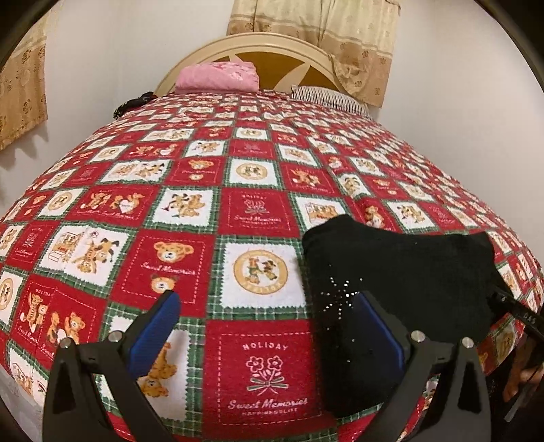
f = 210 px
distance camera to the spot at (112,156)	35 centimetres
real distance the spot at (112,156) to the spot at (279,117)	59 centimetres
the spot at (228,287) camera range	18 centimetres
